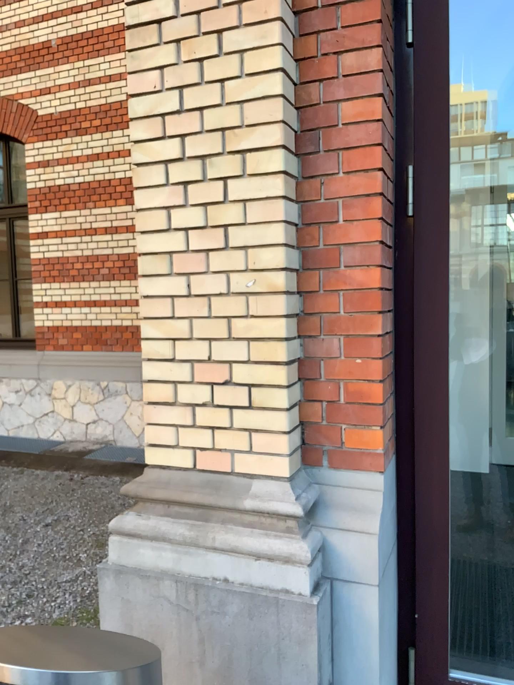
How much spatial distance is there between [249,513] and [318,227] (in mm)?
896

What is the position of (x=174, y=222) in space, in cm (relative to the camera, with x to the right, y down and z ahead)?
(-26, -35, 179)

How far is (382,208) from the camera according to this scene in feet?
5.70

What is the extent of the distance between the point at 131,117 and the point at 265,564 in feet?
4.71

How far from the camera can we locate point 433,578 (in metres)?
1.93

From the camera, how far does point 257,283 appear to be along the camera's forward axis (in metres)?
1.71

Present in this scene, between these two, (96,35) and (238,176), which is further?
(96,35)

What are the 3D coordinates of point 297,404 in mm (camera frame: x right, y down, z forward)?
(131, 220, 1825)

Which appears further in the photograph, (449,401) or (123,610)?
(449,401)

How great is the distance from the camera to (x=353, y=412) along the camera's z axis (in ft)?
5.80

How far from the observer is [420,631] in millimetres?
1964

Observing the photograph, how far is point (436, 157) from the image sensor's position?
1854 millimetres

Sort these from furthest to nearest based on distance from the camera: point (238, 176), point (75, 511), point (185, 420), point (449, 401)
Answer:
point (75, 511) → point (449, 401) → point (185, 420) → point (238, 176)

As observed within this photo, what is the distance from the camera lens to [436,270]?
1887 mm

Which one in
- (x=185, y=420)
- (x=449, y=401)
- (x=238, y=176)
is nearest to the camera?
(x=238, y=176)

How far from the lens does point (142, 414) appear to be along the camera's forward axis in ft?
6.24

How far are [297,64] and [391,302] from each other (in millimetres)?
777

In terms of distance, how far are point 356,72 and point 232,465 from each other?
4.07ft

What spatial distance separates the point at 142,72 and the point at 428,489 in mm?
1637

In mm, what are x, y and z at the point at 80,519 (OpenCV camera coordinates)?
(-1281, 1344, 4180)

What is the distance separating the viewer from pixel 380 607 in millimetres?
1933

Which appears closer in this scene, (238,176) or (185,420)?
(238,176)

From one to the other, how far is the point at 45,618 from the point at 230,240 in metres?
2.24
